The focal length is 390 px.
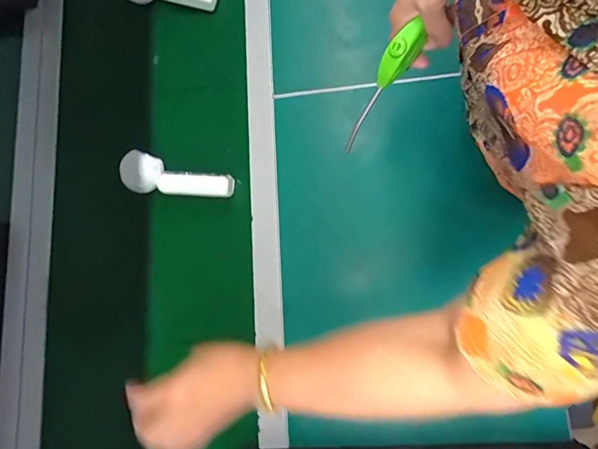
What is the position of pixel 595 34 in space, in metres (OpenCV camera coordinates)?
(0.125, -0.081, 0.168)

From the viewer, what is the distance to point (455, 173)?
0.58m

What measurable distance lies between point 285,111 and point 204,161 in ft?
0.49

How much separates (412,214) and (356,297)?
150mm

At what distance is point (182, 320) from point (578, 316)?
0.52 meters

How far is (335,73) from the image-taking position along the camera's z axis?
23.71 inches

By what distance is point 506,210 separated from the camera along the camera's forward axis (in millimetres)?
541

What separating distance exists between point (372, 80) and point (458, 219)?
0.24 m

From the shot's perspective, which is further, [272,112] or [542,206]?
[272,112]

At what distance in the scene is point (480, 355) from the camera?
24.6cm

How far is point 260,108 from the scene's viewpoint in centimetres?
60.3

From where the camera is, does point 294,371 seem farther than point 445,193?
No

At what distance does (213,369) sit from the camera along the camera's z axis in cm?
37.9

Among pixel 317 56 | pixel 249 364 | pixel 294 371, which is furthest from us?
pixel 317 56

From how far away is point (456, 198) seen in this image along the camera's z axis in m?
0.58

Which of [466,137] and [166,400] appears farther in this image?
[466,137]

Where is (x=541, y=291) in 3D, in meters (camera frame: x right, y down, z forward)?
(0.116, 0.032, 0.197)

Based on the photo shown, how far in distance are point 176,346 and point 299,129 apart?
0.38 meters

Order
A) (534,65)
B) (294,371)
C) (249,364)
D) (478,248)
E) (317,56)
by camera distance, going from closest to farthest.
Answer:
(534,65) < (294,371) < (249,364) < (478,248) < (317,56)

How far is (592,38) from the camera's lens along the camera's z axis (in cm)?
16.9

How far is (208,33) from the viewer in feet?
2.08

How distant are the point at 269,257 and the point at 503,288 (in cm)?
39.0

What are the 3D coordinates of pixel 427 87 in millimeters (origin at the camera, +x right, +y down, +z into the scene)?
(189, -202, 579)
